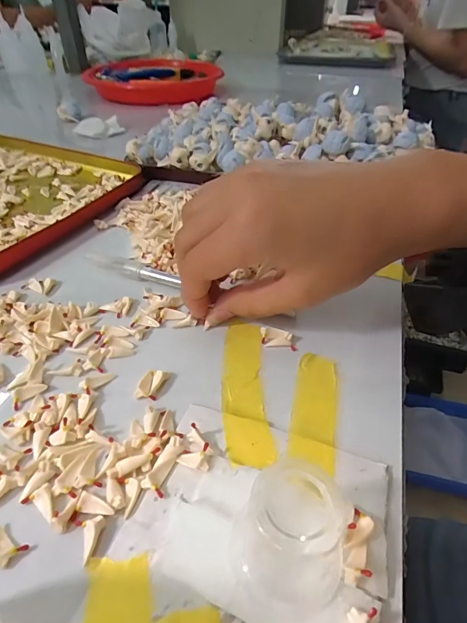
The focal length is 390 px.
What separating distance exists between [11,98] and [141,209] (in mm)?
667

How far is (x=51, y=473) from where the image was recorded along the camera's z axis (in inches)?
6.27

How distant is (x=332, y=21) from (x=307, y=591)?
169.3 cm

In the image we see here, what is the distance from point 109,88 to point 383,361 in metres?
0.578

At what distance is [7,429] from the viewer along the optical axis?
0.574 ft

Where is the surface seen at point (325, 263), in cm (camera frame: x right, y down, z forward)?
(4.1, -2.1, 17.7)

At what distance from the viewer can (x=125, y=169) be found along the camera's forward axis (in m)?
0.381

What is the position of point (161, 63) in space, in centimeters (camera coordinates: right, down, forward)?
(-12.7, -43.6, 69.2)

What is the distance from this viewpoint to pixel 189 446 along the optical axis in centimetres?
16.8

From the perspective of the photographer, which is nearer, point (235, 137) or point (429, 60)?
point (235, 137)

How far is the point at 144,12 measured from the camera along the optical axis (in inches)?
28.57

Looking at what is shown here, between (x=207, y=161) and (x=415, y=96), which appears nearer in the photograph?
(x=207, y=161)

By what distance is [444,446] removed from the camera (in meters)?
0.969

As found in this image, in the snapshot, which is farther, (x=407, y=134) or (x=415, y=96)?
(x=415, y=96)

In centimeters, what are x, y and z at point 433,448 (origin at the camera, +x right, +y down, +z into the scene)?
(48.8, 33.5, 96.2)

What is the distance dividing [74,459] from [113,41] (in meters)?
0.824

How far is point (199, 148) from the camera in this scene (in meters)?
0.367

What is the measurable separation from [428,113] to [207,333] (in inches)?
50.91

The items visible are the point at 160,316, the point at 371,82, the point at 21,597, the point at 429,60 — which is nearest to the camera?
the point at 21,597

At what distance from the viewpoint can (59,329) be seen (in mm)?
220

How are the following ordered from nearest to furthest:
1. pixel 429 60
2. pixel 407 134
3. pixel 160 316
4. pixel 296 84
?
pixel 160 316 < pixel 407 134 < pixel 296 84 < pixel 429 60

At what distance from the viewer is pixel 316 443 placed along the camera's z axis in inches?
6.69

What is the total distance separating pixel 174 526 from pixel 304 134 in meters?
0.347
